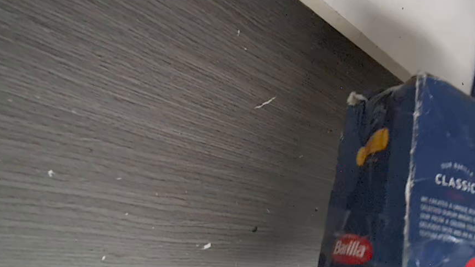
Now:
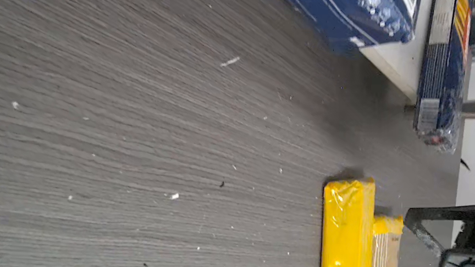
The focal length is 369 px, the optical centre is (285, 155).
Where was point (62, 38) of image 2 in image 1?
[95, 101]
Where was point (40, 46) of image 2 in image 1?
[74, 112]
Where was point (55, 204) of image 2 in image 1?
[89, 266]
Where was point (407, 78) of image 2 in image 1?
hidden
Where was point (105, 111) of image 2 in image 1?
[138, 169]
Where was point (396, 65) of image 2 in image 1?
hidden
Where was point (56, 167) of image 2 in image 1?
[90, 229]
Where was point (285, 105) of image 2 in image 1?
[322, 140]
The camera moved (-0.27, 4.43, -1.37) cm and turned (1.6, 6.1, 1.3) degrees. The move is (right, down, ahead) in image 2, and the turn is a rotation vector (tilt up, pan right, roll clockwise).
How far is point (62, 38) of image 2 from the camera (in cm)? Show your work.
Match in image 1: (95, 101)
Lens distortion: small, but non-square pixels can throw off triangulation
Depth ≈ 22.1 cm
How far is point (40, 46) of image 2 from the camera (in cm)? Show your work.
Match in image 1: (74, 112)
Lens distortion: small, but non-square pixels can throw off triangulation
Depth ≈ 21.2 cm
